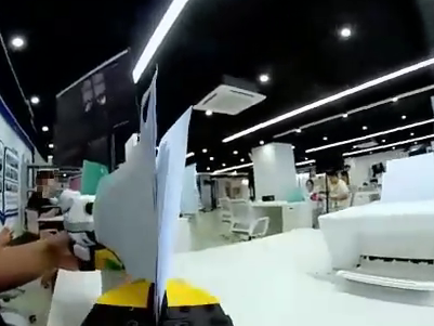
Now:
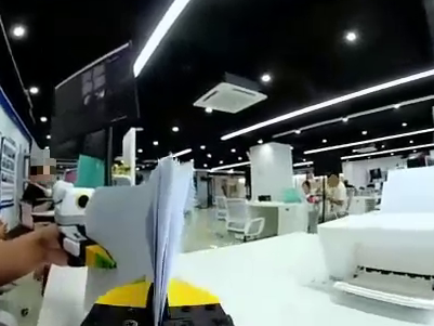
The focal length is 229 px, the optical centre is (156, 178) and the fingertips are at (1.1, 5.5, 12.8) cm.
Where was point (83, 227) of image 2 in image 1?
[93, 233]
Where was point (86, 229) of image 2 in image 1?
[95, 234]
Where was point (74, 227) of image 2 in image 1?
[83, 234]
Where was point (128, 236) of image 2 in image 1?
[133, 237]
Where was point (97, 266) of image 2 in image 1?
[107, 270]
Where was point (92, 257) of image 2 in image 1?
[102, 261]
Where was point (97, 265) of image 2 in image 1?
[107, 269]
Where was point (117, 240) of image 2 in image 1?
[122, 243]
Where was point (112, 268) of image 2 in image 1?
[120, 270]
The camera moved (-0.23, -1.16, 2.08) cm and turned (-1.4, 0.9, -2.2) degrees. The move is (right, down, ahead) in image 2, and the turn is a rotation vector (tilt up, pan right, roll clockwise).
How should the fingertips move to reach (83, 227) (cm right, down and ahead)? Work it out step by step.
In image 1: (93, 233)
Lens distortion: small
With the camera's turn undone = (93, 233) rotated by (1.4, -0.9, 2.2) degrees = (88, 225)
Disparity in x = 88 - 83 = 5 px, too small to triangulate
Depth by eye ≈ 35.4 cm
Right of the camera ≈ -11.9 cm
Down from the camera ≈ 8.1 cm
From the fingertips = (right, down, depth) - fingertips = (-11.9, 8.1, 35.4) - (1.1, 5.5, 12.8) = (-13.0, 2.6, 22.6) cm
Would the fingertips close on that exact spot? no
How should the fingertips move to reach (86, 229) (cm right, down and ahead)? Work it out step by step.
In image 1: (95, 234)
Lens distortion: small
With the camera's turn undone = (95, 234) rotated by (1.4, -0.9, 2.2) degrees = (89, 226)
Disparity in x = 89 - 86 = 3 px, too small to triangulate
Depth by eye ≈ 34.0 cm
Right of the camera ≈ -11.1 cm
Down from the camera ≈ 8.0 cm
From the fingertips = (right, down, depth) - fingertips = (-11.1, 8.0, 34.0) - (1.1, 5.5, 12.8) = (-12.2, 2.5, 21.2) cm
Would the fingertips close on that exact spot? no
